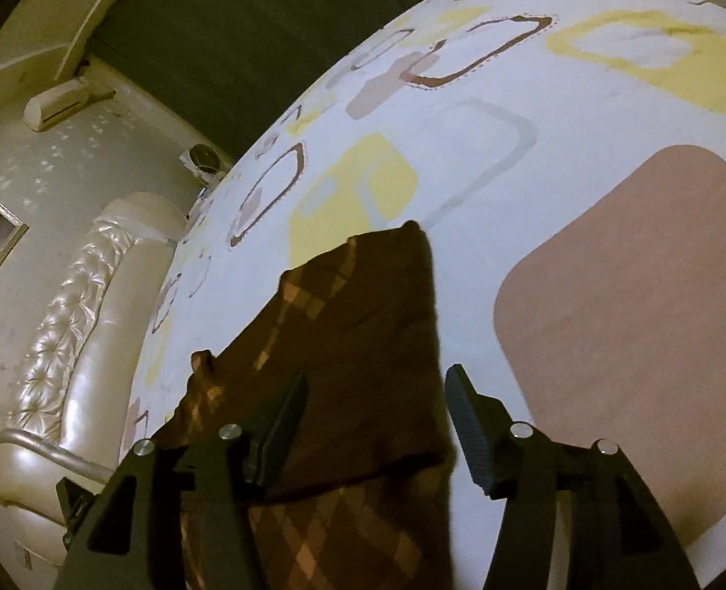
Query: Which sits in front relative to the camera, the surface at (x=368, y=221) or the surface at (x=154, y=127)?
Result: It's the surface at (x=368, y=221).
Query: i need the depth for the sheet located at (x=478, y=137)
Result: I'd say 23.3 centimeters.
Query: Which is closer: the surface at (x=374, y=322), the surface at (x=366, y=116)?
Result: The surface at (x=374, y=322).
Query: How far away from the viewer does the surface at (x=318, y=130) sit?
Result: The camera is 59.7 centimeters from the surface at (x=318, y=130).
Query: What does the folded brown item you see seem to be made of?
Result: Soft knitted fabric
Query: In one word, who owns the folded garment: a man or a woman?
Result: Unknown
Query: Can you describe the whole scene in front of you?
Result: I'm looking at a tilted view of a bed covered with a white sheet that has yellow, brown and grey rounded shapes on it. A folded dark brown garment with a diamond pattern lies on the sheet, just beyond my black gripper fingers. To the left are a shiny cream tufted headboard and a pale wall with an air conditioner mounted high up.
